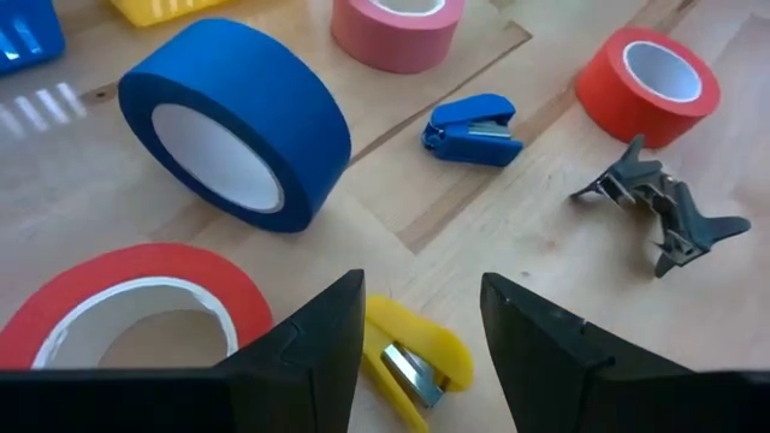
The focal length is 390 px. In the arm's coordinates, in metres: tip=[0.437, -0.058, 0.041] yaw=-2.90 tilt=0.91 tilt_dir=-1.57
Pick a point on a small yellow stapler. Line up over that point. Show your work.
Small yellow stapler: pixel (418, 362)
Where the gripper would land: (412, 299)
Error right in the image ≈ 0.002 m
Error up in the image ≈ -0.018 m
Image right, in the arm's axes = (cos(yaw), sin(yaw)) = (cos(-2.90), sin(-2.90)) = (-0.971, -0.239)
Image up, in the arm's axes = (-sin(yaw), cos(yaw)) = (0.239, -0.971)
Move = error right * image right + error up * image up = 0.002 * (-0.971, -0.239) + (-0.018) * (0.239, -0.971) = (-0.006, 0.017) m
Goal = tip + move = (0.437, -0.058) + (-0.006, 0.017) = (0.431, -0.041) m
Length of the move = sqrt((-0.006)^2 + 0.017^2) = 0.018 m
Lined up before the move (within 0.02 m)? 0.018 < 0.02, so yes
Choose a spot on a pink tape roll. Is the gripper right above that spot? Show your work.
Pink tape roll: pixel (394, 34)
Where the gripper would land: (412, 299)
Error right in the image ≈ -0.007 m
Error up in the image ≈ 0.115 m
Image right, in the arm's axes = (cos(yaw), sin(yaw)) = (cos(-2.90), sin(-2.90)) = (-0.971, -0.239)
Image up, in the arm's axes = (-sin(yaw), cos(yaw)) = (0.239, -0.971)
Move = error right * image right + error up * image up = -0.007 * (-0.971, -0.239) + 0.115 * (0.239, -0.971) = (0.034, -0.110) m
Goal = tip + move = (0.437, -0.058) + (0.034, -0.110) = (0.471, -0.168) m
Length of the move = sqrt(0.034^2 + (-0.110)^2) = 0.115 m
Lined up (within 0.02 m)? 0.115 >= 0.02, so no
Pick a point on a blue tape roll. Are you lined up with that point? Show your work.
Blue tape roll: pixel (234, 114)
Where the gripper would land: (412, 299)
Error right in the image ≈ -0.054 m
Error up in the image ≈ 0.026 m
Image right, in the arm's axes = (cos(yaw), sin(yaw)) = (cos(-2.90), sin(-2.90)) = (-0.971, -0.239)
Image up, in the arm's axes = (-sin(yaw), cos(yaw)) = (0.239, -0.971)
Move = error right * image right + error up * image up = -0.054 * (-0.971, -0.239) + 0.026 * (0.239, -0.971) = (0.059, -0.012) m
Goal = tip + move = (0.437, -0.058) + (0.059, -0.012) = (0.496, -0.070) m
Length of the move = sqrt(0.059^2 + (-0.012)^2) = 0.060 m
Lined up (within 0.02 m)? 0.060 >= 0.02, so no
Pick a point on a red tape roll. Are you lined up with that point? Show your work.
Red tape roll: pixel (623, 79)
Where the gripper would land: (412, 299)
Error right in the image ≈ 0.102 m
Error up in the image ≈ 0.109 m
Image right, in the arm's axes = (cos(yaw), sin(yaw)) = (cos(-2.90), sin(-2.90)) = (-0.971, -0.239)
Image up, in the arm's axes = (-sin(yaw), cos(yaw)) = (0.239, -0.971)
Move = error right * image right + error up * image up = 0.102 * (-0.971, -0.239) + 0.109 * (0.239, -0.971) = (-0.073, -0.130) m
Goal = tip + move = (0.437, -0.058) + (-0.073, -0.130) = (0.364, -0.188) m
Length of the move = sqrt((-0.073)^2 + (-0.130)^2) = 0.149 m
Lined up (within 0.02 m)? 0.149 >= 0.02, so no
